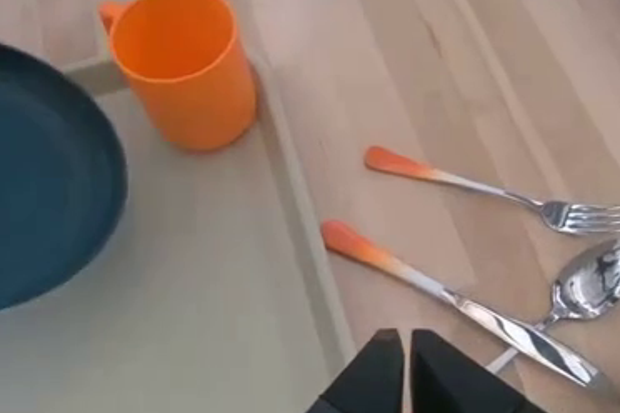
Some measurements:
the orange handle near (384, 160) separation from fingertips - 13.0 in
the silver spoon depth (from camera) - 14.3 in
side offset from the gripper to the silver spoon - Right by 6.0 in
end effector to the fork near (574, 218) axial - 11.4 in
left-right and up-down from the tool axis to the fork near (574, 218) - Right by 5.9 in, then down by 2.0 in
